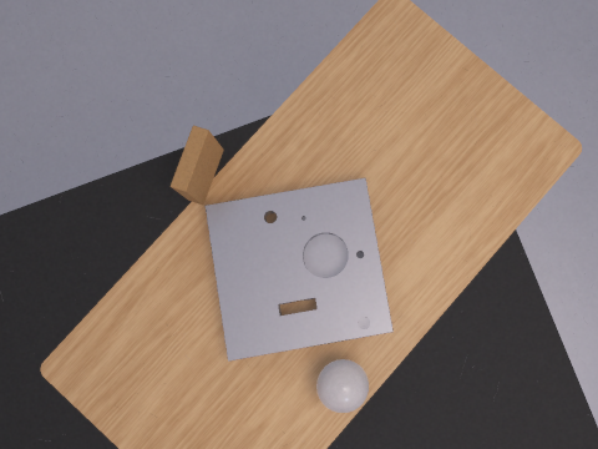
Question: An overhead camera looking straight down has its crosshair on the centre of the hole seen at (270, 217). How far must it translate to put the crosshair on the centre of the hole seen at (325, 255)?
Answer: About 0.076 meters

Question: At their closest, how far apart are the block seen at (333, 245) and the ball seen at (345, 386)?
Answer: About 0.020 meters

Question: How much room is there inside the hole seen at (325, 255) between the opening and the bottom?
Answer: About 0.013 meters

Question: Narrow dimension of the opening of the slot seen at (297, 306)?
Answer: About 0.013 meters

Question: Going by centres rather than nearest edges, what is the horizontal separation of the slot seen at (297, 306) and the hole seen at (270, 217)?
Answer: About 0.105 meters

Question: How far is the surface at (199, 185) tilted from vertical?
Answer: About 0 degrees

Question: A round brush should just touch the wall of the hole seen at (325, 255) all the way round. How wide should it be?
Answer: About 0.051 meters

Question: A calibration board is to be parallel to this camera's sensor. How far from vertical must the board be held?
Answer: About 81 degrees

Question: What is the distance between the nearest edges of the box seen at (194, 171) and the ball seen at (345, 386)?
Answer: About 0.231 meters

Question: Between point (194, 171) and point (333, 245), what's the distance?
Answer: About 0.176 meters

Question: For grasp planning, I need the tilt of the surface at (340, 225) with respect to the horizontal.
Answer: About 0 degrees

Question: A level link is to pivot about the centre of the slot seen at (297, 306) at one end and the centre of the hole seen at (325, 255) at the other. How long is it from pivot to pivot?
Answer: About 0.065 meters

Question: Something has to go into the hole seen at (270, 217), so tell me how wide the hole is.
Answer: About 0.015 meters

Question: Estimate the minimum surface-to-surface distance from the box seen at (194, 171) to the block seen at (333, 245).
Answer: About 0.007 meters

